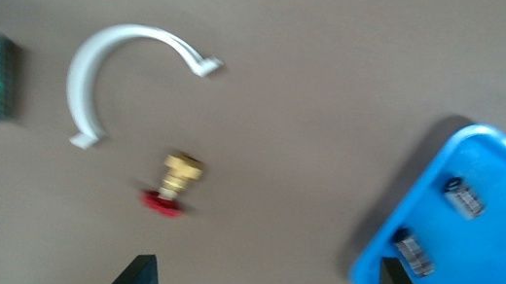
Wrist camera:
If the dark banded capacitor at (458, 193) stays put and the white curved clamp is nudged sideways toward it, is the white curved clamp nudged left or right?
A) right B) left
A

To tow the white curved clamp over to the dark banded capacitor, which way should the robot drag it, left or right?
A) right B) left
A

